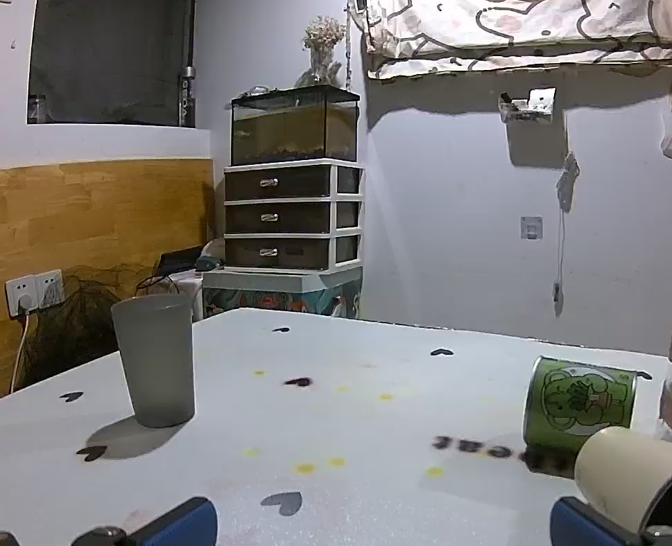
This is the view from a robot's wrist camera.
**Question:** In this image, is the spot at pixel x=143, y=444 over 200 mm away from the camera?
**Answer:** Yes.

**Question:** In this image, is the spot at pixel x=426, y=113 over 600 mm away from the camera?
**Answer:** Yes.

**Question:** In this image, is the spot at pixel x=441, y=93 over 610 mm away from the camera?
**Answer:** Yes.

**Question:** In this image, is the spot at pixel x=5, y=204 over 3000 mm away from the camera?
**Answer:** No.

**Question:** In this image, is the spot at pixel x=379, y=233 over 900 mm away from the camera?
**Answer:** Yes.

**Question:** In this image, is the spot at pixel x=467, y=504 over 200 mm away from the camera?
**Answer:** Yes.

